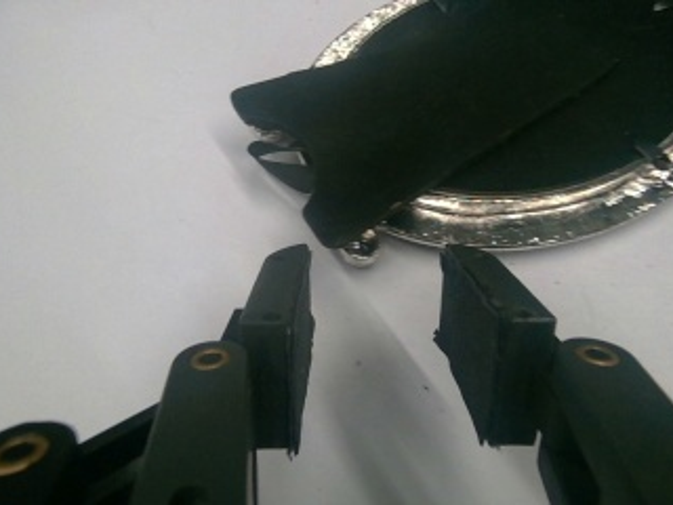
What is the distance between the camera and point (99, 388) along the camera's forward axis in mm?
116

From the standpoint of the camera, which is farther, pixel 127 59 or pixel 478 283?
pixel 127 59

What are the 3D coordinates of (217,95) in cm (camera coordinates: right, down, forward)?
(-4.4, -5.8, 16.9)

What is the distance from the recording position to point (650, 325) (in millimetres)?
107

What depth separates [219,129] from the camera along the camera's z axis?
0.528 feet

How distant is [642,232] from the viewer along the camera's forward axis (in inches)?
4.63

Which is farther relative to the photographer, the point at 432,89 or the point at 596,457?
the point at 432,89

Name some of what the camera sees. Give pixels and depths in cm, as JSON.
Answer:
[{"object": "small metal ball", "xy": [360, 251], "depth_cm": 11.6}]

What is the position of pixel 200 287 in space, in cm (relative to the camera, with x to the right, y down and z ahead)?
(-3.9, 1.0, 13.1)

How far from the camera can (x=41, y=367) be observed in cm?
11.9

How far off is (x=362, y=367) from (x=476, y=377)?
5.3 centimetres

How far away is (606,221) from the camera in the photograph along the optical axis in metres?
0.111

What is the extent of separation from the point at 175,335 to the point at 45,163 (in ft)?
0.270

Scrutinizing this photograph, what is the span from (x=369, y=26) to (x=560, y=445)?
0.132 m

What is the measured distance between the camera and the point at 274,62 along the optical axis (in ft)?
0.586

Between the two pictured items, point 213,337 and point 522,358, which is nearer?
point 522,358

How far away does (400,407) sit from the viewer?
4.49 inches

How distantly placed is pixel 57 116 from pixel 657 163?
0.191 meters
